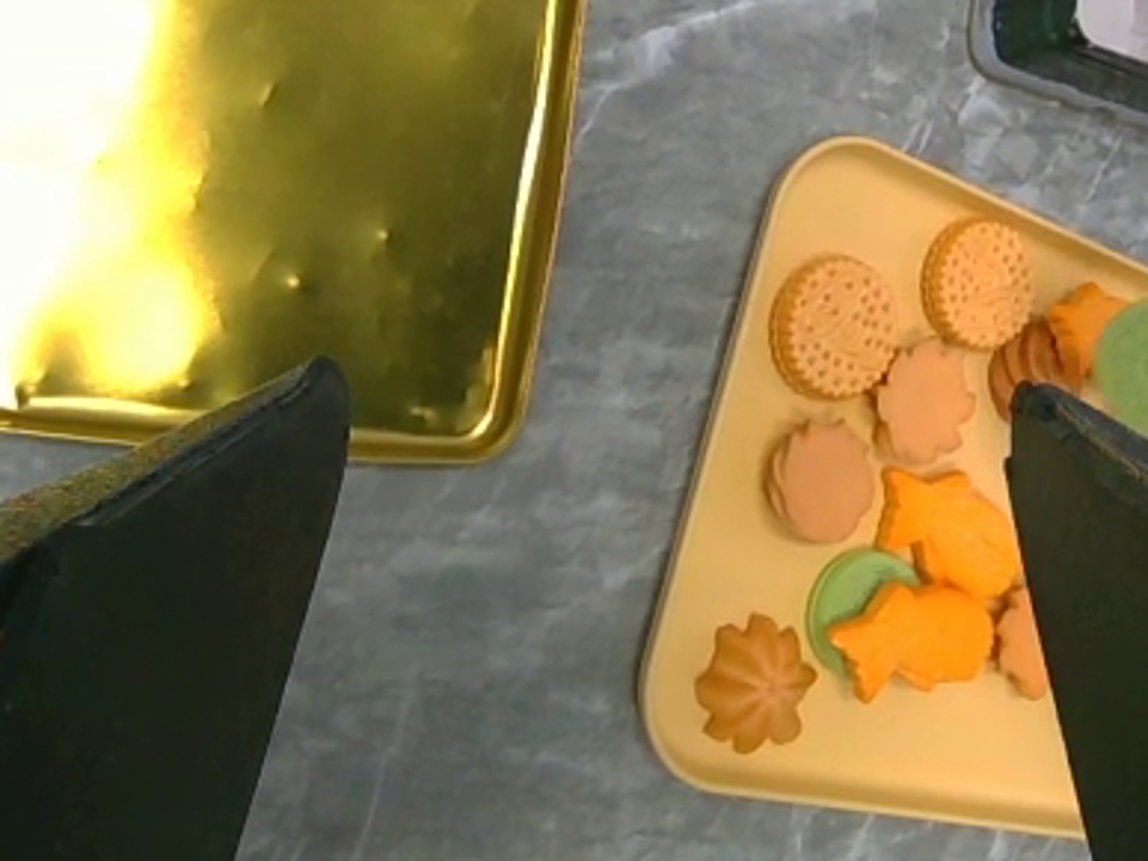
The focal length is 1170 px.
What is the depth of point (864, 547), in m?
0.41
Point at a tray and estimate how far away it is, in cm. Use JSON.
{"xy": [212, 60], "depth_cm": 31.3}
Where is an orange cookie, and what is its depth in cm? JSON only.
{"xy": [832, 316], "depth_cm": 39.2}
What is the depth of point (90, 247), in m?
0.30
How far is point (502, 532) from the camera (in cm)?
35.0
